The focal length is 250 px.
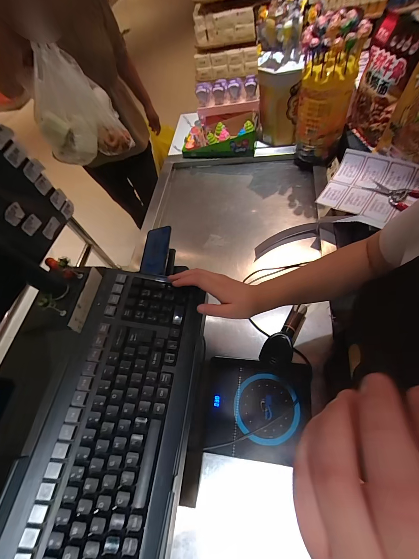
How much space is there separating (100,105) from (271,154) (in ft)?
1.900

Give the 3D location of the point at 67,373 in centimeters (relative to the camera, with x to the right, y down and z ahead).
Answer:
(-19.0, 12.8, 33.8)

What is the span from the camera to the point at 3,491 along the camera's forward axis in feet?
0.883

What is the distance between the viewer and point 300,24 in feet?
2.235

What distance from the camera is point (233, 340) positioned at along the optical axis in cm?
59.9

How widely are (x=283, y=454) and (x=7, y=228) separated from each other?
0.593m

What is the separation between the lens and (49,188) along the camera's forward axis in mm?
389

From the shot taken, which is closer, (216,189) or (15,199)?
(15,199)

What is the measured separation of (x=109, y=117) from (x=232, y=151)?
41.2 cm

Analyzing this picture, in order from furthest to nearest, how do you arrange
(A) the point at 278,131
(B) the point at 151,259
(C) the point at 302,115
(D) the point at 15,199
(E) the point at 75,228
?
1. (E) the point at 75,228
2. (A) the point at 278,131
3. (C) the point at 302,115
4. (B) the point at 151,259
5. (D) the point at 15,199

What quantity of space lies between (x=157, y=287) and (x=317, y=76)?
697 mm

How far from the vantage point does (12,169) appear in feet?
1.116

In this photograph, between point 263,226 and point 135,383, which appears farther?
point 263,226

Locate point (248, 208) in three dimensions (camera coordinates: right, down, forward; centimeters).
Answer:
(13.1, -23.1, 83.1)

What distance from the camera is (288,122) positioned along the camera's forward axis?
85.5 centimetres

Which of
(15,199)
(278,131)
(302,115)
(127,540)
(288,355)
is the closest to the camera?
(127,540)

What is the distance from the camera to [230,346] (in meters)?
0.597

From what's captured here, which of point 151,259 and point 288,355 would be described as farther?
point 151,259

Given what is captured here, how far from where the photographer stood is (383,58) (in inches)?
24.70

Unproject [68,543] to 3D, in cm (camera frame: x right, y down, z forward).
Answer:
(-14.5, 27.4, 24.9)

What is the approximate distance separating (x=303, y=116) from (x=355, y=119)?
155mm

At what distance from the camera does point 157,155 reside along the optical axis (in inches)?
58.94

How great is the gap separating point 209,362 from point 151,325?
251mm
